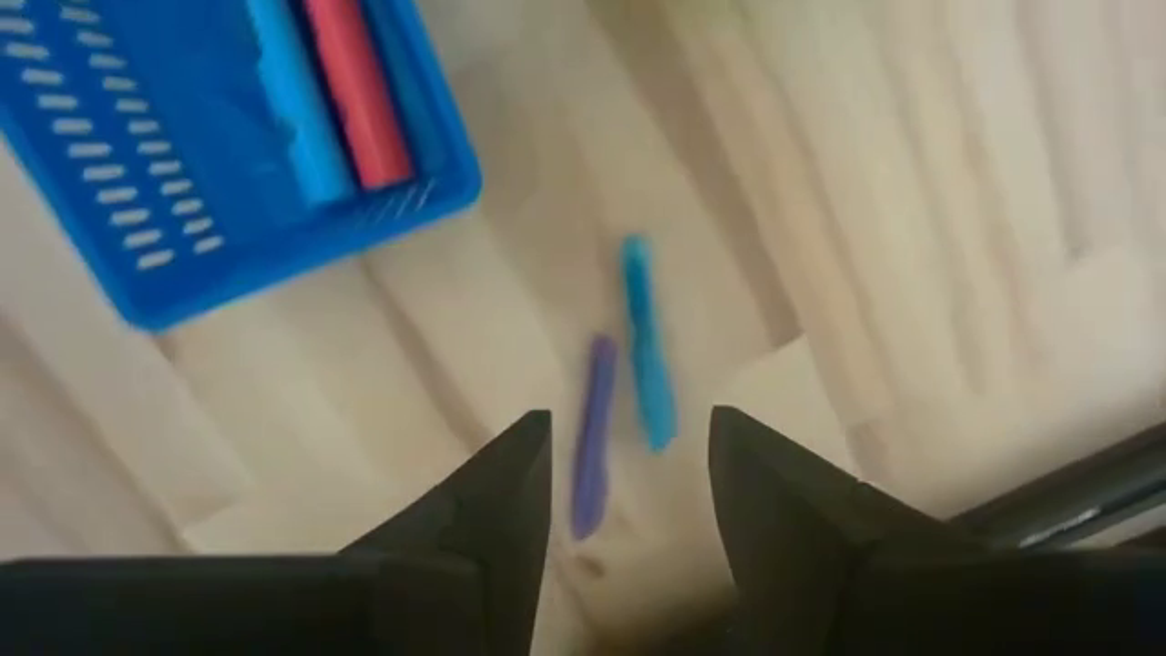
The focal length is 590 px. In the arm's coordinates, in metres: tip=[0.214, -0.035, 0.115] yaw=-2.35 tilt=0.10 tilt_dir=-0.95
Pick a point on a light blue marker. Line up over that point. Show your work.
Light blue marker: at (642, 347)
Where the gripper would land: (598, 293)
Offset right in the image ≈ 0.018 m
Offset up in the image ≈ -0.021 m
Image right, in the arm's axes = (cos(yaw), sin(yaw)) = (cos(-2.35), sin(-2.35)) = (-0.703, -0.711)
Image up, in the arm's axes = (-sin(yaw), cos(yaw)) = (0.711, -0.703)
Move = offset right · image right + offset up · image up = 0.018 · (-0.703, -0.711) + (-0.021) · (0.711, -0.703) = (-0.028, 0.002) m
Goal = tip + move = (0.214, -0.035) + (-0.028, 0.002) = (0.186, -0.033) m
Length of the move = √((-0.028)² + 0.002²) = 0.028 m
Lined up before moving (within 0.02 m)? 0.028 ≥ 0.02, so no
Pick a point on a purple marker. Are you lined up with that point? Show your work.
Purple marker: at (593, 438)
Where the gripper would land: (598, 293)
Offset right in the image ≈ -0.002 m
Offset up in the image ≈ -0.062 m
Image right, in the arm's axes = (cos(yaw), sin(yaw)) = (cos(-2.35), sin(-2.35)) = (-0.703, -0.711)
Image up, in the arm's axes = (-sin(yaw), cos(yaw)) = (0.711, -0.703)
Move = offset right · image right + offset up · image up = -0.002 · (-0.703, -0.711) + (-0.062) · (0.711, -0.703) = (-0.043, 0.045) m
Goal = tip + move = (0.214, -0.035) + (-0.043, 0.045) = (0.171, 0.010) m
Length of the move = √((-0.043)² + 0.045²) = 0.062 m
Lined up (within 0.02 m)? 0.062 ≥ 0.02, so no
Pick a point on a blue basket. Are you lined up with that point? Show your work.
Blue basket: at (164, 217)
Where the gripper would land: (598, 293)
Offset right in the image ≈ -0.146 m
Offset up in the image ≈ 0.033 m
Image right, in the arm's axes = (cos(yaw), sin(yaw)) = (cos(-2.35), sin(-2.35)) = (-0.703, -0.711)
Image up, in the arm's axes = (-sin(yaw), cos(yaw)) = (0.711, -0.703)
Move = offset right · image right + offset up · image up = -0.146 · (-0.703, -0.711) + 0.033 · (0.711, -0.703) = (0.126, 0.081) m
Goal = tip + move = (0.214, -0.035) + (0.126, 0.081) = (0.340, 0.046) m
Length of the move = √(0.126² + 0.081²) = 0.150 m
Lined up (within 0.02 m)? 0.150 ≥ 0.02, so no
